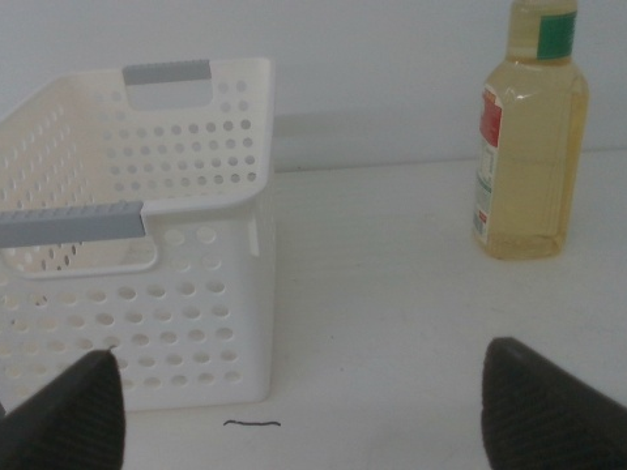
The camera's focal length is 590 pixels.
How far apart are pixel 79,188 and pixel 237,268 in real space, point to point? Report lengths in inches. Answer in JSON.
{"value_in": 11.2}
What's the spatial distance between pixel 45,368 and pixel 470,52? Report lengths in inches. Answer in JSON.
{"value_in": 18.1}
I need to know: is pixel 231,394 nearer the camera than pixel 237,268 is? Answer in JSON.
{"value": false}
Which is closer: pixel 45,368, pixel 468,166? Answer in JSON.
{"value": "pixel 45,368"}
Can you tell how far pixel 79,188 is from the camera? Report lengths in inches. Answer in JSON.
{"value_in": 19.2}
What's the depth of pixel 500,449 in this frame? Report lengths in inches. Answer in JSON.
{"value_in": 4.4}
